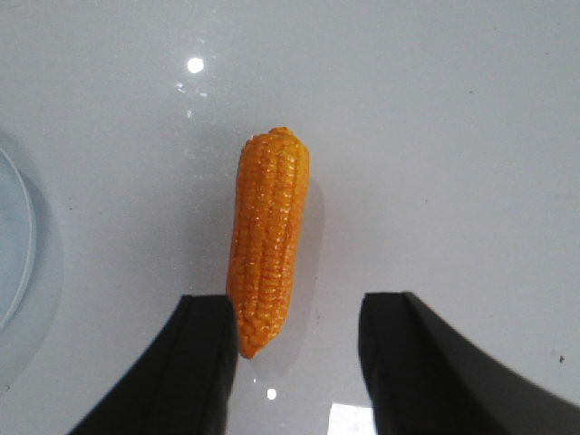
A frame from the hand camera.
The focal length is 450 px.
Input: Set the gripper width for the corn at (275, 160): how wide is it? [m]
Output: Around 0.038 meters, I'd say.
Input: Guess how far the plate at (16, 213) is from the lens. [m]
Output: About 0.306 meters from the camera.
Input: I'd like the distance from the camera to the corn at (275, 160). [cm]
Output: Approximately 26.2 centimeters.
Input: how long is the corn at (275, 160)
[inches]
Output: I'd say 5.4 inches.
